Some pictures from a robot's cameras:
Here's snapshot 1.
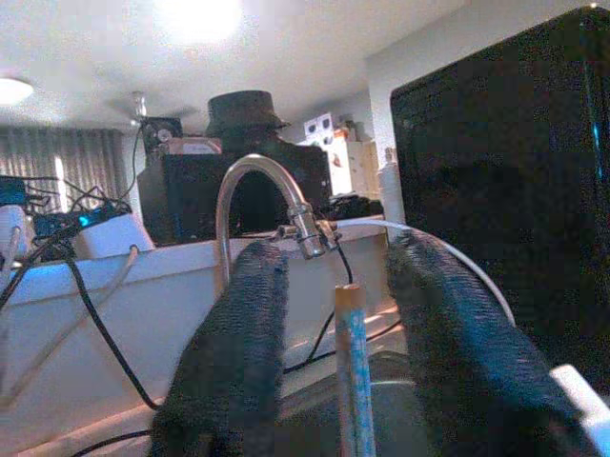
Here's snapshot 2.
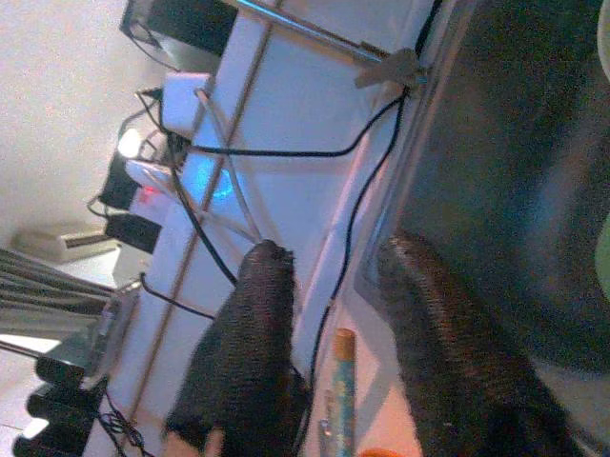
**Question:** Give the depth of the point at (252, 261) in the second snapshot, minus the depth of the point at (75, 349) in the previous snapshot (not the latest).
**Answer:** -13.8 in

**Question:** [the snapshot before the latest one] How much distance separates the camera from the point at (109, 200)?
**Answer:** 18.6 in

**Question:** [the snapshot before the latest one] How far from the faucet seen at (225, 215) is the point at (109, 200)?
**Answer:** 5.6 in

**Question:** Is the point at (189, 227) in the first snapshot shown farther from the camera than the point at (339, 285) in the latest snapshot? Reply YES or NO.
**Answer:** YES

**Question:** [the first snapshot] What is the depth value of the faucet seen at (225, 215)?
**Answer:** 19.9 in

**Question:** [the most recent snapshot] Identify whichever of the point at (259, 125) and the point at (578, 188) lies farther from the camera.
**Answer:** the point at (259, 125)

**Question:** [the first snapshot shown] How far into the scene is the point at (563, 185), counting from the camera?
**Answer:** 18.4 in

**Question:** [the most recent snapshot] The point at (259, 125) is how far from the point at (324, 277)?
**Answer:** 8.3 in

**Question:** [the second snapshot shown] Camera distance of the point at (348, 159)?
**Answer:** 19.8 in

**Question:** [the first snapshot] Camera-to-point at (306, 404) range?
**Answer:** 21.3 in

